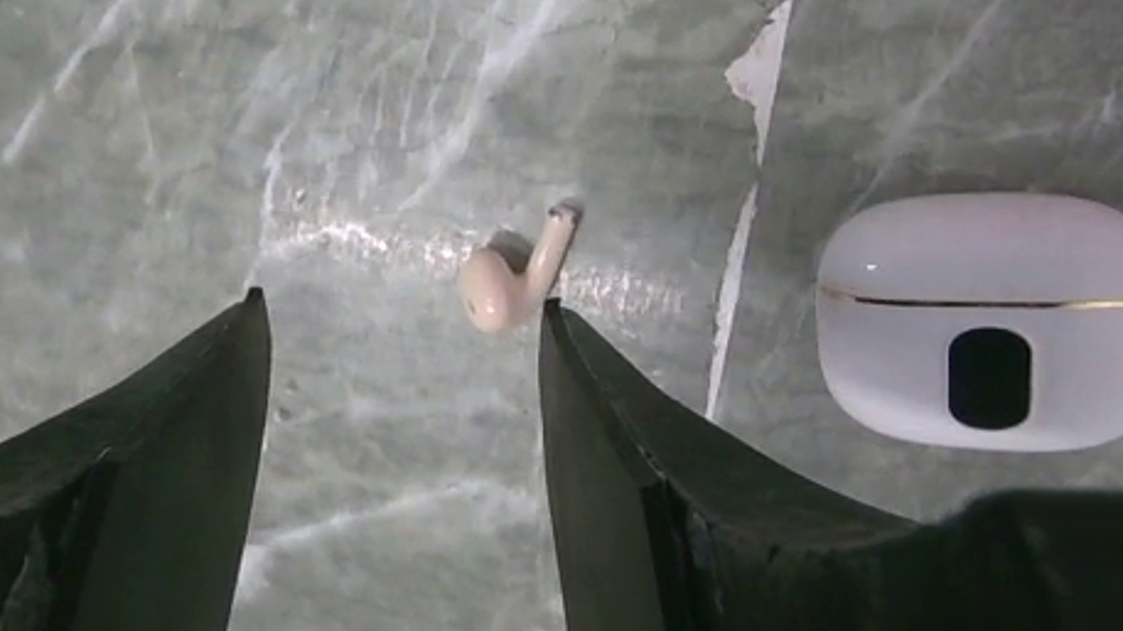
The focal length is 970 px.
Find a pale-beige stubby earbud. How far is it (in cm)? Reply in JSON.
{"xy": [502, 295], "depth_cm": 21.4}
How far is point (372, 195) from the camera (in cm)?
22.4
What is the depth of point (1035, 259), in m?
0.155
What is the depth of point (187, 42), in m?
0.233
